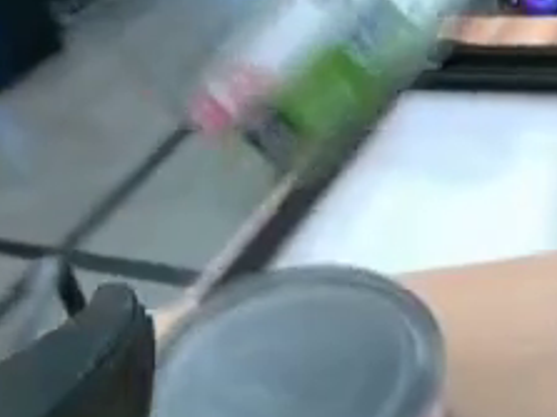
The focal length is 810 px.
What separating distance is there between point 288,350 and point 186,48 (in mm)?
3485

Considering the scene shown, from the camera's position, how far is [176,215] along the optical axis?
2.493 m

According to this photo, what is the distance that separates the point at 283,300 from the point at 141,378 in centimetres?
13.6

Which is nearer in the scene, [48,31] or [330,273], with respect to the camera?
[330,273]

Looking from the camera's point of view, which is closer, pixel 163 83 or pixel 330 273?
pixel 330 273

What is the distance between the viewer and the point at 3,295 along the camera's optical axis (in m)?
2.333

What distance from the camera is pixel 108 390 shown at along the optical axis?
0.281ft

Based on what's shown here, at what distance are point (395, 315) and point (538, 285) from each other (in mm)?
120

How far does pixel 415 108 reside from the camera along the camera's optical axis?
77.5cm

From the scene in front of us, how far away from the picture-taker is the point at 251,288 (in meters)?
0.240

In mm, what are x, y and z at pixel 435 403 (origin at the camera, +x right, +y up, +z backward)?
(39, -49, -203)

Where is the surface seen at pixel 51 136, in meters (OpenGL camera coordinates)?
(-0.894, 0.285, -3.181)

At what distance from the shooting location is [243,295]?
239 millimetres

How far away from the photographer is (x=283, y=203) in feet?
2.242

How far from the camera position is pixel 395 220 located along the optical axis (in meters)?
0.630

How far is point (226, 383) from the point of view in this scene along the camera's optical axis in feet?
0.674

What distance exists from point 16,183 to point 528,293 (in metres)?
2.793

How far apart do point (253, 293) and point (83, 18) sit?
14.035 ft

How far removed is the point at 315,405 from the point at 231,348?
0.110 ft

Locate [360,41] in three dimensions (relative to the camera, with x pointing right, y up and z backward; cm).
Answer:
(1.7, 3.5, -17.0)
